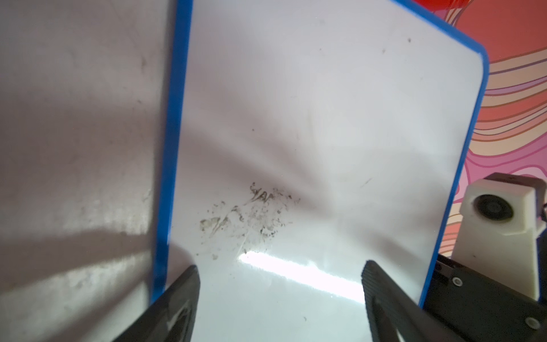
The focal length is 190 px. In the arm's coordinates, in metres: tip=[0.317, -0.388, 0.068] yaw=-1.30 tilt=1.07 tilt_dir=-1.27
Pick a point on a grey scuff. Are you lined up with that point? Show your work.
Grey scuff: pixel (251, 213)
Where the gripper would land if lowered vertically: (225, 251)
Error right in the picture ≈ 0.017 m
Error up in the picture ≈ 0.017 m
Picture right, in the arm's axes = (cos(yaw), sin(yaw)) = (cos(-1.30), sin(-1.30)) = (0.267, -0.964)
Picture up, in the arm's axes = (-sin(yaw), cos(yaw)) = (0.964, 0.267)
Move = error right · picture right + error up · picture up = 0.017 · (0.267, -0.964) + 0.017 · (0.964, 0.267) = (0.021, -0.012) m
Target = tip + move = (0.317, -0.388) + (0.021, -0.012) = (0.338, -0.400) m
Distance to move = √(0.021² + (-0.012)²) = 0.024 m
Lined up (within 0.02 m)? 0.024 ≥ 0.02, so no
